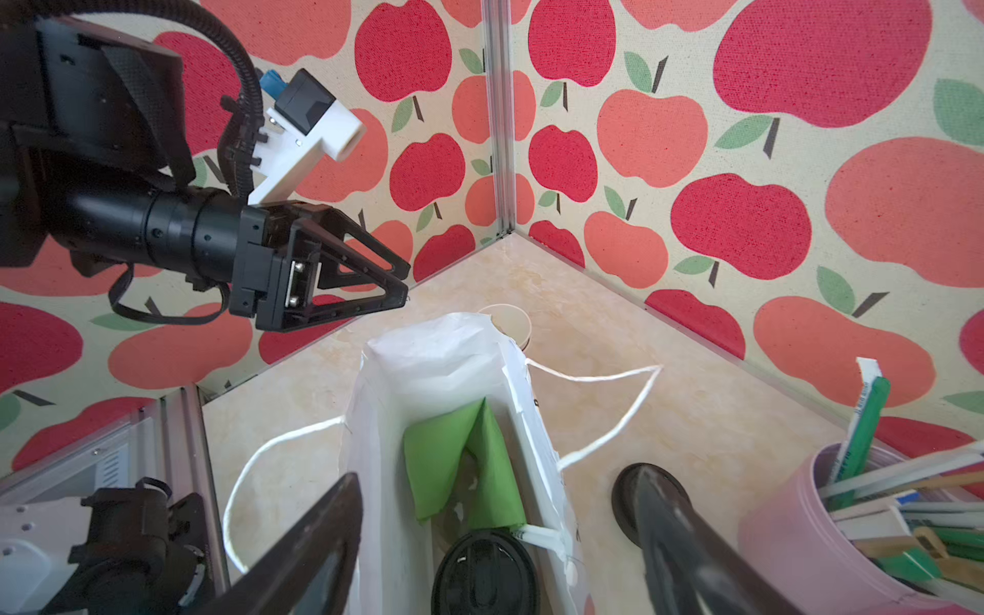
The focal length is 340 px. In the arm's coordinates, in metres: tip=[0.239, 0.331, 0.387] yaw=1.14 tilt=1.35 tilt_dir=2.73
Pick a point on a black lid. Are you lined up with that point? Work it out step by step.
Black lid: pixel (487, 573)
Spot straight below the gripper: below the picture
Error right in the picture ~ -0.023 m
Error up in the picture ~ 0.041 m
Picture right, in the arm's axes = (cos(yaw), sin(yaw)) = (cos(1.14), sin(1.14)) = (0.418, 0.909)
Picture up, in the arm's axes = (-sin(yaw), cos(yaw)) = (-0.909, 0.418)
Move = error right * picture right + error up * picture up = -0.023 * (0.418, 0.909) + 0.041 * (-0.909, 0.418) = (-0.047, -0.004) m
Goal = tip + move = (0.239, 0.331) + (-0.047, -0.004) = (0.192, 0.327) m
Length of the move = sqrt((-0.047)**2 + (-0.004)**2) = 0.047 m
Lined up (within 0.02 m)? 0.047 >= 0.02, so no
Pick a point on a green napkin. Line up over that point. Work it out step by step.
Green napkin: pixel (463, 430)
Spot straight below the gripper: below the picture
Error right in the picture ~ -0.048 m
Error up in the picture ~ 0.145 m
Picture right, in the arm's axes = (cos(yaw), sin(yaw)) = (cos(1.14), sin(1.14)) = (0.418, 0.909)
Picture up, in the arm's axes = (-sin(yaw), cos(yaw)) = (-0.909, 0.418)
Move = error right * picture right + error up * picture up = -0.048 * (0.418, 0.909) + 0.145 * (-0.909, 0.418) = (-0.152, 0.017) m
Goal = tip + move = (0.239, 0.331) + (-0.152, 0.017) = (0.087, 0.348) m
Length of the move = sqrt((-0.152)**2 + 0.017**2) = 0.153 m
Lined up before the move (within 0.02 m)? 0.153 >= 0.02, so no
